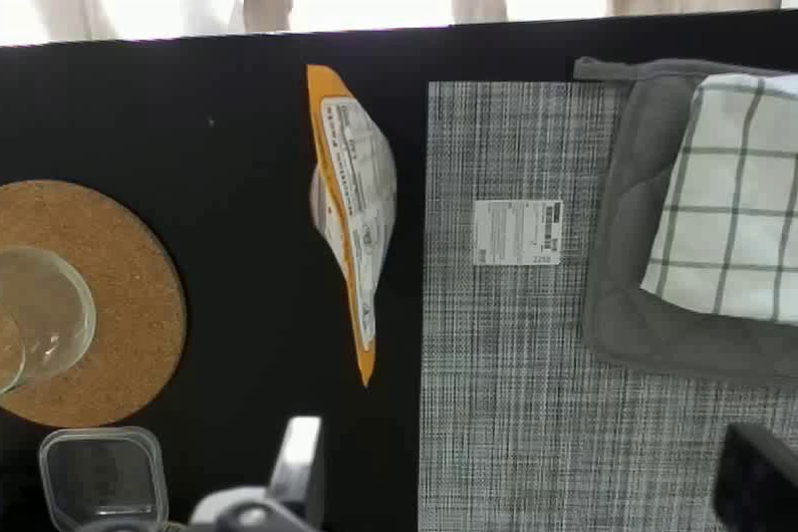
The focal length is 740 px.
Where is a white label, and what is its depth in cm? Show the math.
Position in the image: (519, 232)
Edges: (474, 233), (562, 233)
Size in the image = 562 − 474 = 88 px
True size ≈ 6.1 cm
Depth = focal length × true size ÷ size in the image = 740 × 6.1 ÷ 88 = 51.3 cm
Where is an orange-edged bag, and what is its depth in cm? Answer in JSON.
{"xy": [361, 200], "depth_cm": 37.8}
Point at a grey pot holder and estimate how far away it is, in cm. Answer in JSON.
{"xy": [694, 347], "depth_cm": 52.2}
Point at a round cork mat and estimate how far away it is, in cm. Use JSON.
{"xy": [137, 300], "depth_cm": 52.7}
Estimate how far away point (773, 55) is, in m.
0.469
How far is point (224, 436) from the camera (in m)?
0.567
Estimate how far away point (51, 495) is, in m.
0.548
